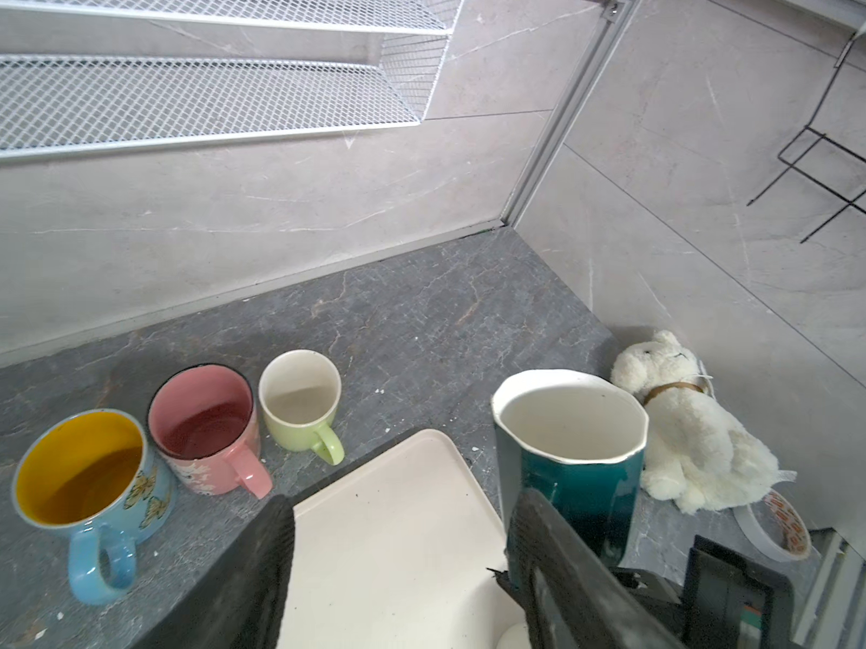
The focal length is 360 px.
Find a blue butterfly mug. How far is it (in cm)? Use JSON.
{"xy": [89, 477], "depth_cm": 34.1}
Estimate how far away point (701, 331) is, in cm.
62.7
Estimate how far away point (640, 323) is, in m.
0.707
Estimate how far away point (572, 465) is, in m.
0.174
